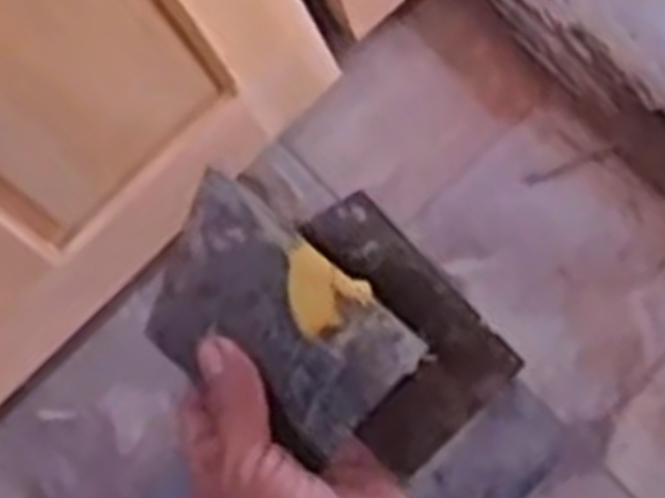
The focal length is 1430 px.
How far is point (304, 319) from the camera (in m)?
0.612
